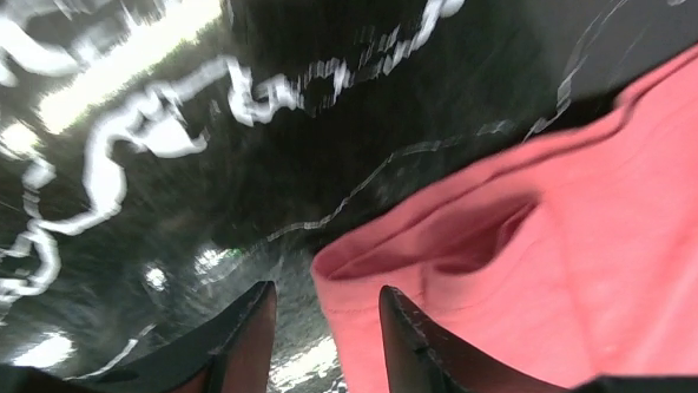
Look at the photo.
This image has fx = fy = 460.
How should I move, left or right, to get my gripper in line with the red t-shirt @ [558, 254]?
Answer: I'm going with right.
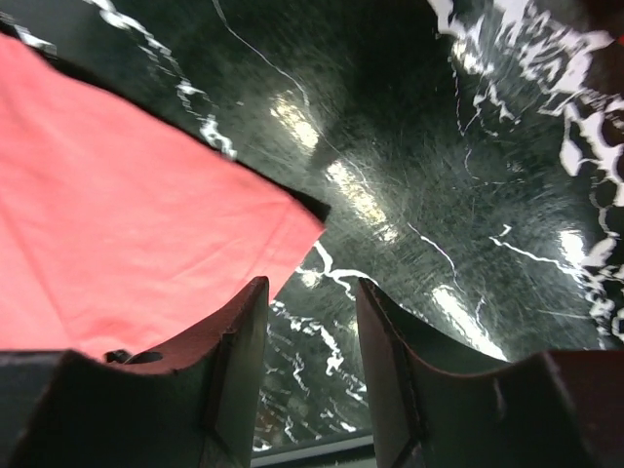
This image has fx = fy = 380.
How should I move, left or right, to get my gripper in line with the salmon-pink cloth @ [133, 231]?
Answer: I'm going with left.
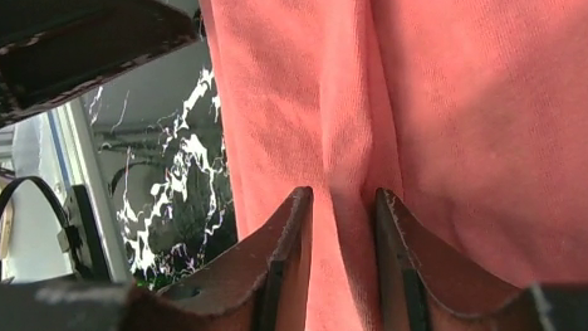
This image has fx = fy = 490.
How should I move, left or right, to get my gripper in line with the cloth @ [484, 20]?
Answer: I'm going with right.
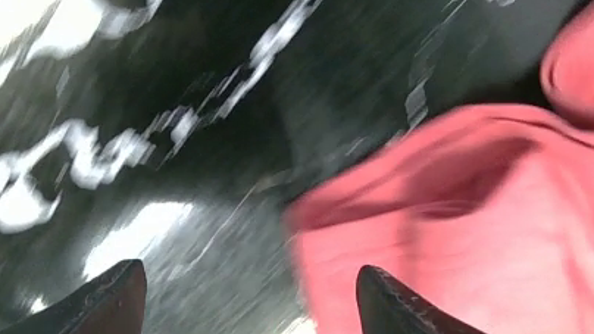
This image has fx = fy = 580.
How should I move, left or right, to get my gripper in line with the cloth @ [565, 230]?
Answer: I'm going with right.
